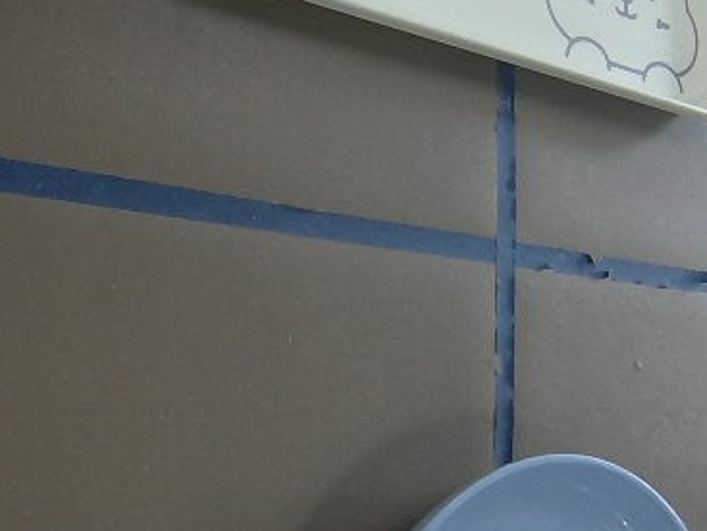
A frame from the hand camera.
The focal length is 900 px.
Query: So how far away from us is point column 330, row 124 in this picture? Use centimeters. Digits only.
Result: 31.2
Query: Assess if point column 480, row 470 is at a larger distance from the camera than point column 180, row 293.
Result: yes
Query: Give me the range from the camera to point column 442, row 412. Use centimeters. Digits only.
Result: 33.0
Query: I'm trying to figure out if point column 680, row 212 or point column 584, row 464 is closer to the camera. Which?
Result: point column 584, row 464
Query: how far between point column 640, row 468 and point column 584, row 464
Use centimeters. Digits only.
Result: 7.2
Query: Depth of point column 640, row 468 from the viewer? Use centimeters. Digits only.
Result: 39.1
